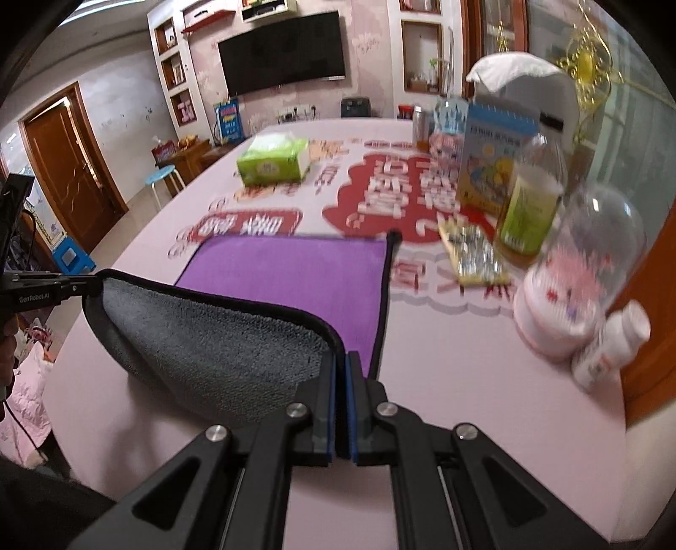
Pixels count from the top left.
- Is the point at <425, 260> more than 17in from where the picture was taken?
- No.
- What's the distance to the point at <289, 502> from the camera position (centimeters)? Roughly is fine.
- Approx. 15cm.
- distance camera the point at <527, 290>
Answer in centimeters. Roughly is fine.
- Approx. 22cm.
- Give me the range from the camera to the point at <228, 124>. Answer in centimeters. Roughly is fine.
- Approx. 196cm.
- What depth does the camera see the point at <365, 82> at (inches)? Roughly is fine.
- Approx. 61in.
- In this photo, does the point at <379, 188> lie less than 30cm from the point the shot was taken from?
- No.
